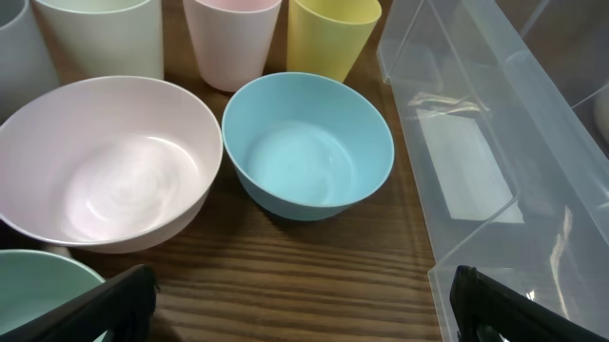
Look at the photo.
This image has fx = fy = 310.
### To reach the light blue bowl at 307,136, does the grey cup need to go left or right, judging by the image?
right

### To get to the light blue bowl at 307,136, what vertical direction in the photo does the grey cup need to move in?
down

